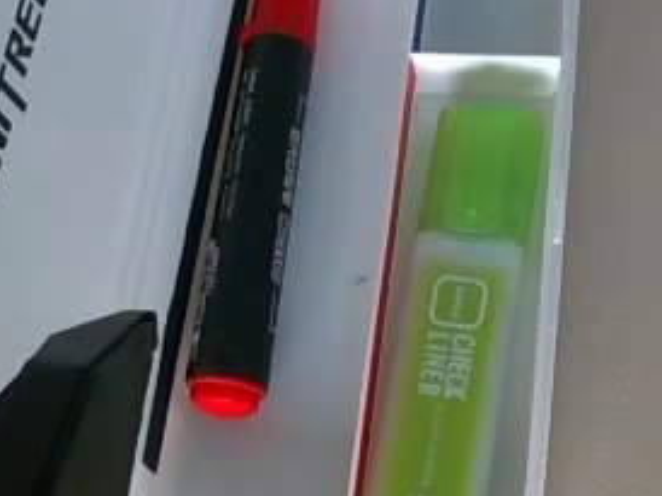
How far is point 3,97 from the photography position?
198 millimetres

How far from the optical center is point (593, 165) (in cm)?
23.1

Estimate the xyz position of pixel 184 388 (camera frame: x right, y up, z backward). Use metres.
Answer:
(-0.034, -0.033, -0.221)

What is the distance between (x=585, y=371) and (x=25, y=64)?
13.7cm

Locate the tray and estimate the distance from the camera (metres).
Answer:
(542, 61), 0.229 metres

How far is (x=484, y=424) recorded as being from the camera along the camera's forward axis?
197 mm

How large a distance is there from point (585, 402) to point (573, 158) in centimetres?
6.1

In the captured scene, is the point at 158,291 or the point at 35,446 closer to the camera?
the point at 35,446

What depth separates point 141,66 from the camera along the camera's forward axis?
0.231 meters

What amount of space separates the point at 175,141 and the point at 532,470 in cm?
11.4

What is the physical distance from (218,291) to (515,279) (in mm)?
66

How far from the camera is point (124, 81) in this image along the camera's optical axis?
226mm

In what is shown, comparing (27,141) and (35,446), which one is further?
(27,141)

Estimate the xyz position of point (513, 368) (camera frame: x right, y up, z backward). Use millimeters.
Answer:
(40, -26, -206)

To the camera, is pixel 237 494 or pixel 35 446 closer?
pixel 35 446

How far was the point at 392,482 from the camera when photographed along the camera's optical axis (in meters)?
0.196

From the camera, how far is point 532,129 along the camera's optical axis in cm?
22.1

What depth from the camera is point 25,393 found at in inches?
3.82
